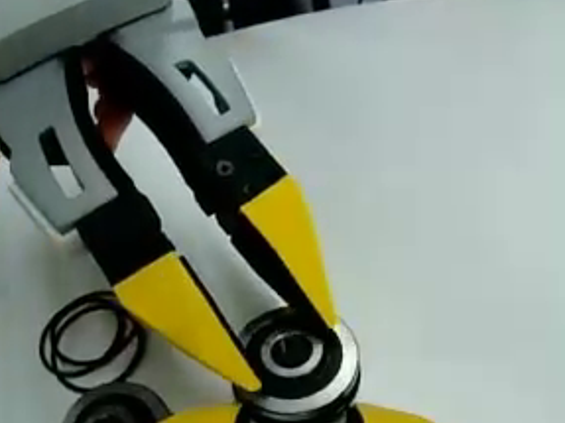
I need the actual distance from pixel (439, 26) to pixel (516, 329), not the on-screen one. Around 407 millimeters.
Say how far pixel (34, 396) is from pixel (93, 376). Around 31 millimeters.
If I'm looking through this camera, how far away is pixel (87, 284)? Around 189 millimeters.
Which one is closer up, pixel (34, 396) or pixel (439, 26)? Pixel (34, 396).
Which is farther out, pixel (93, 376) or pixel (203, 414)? Pixel (93, 376).
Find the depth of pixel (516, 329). Around 134 millimeters.
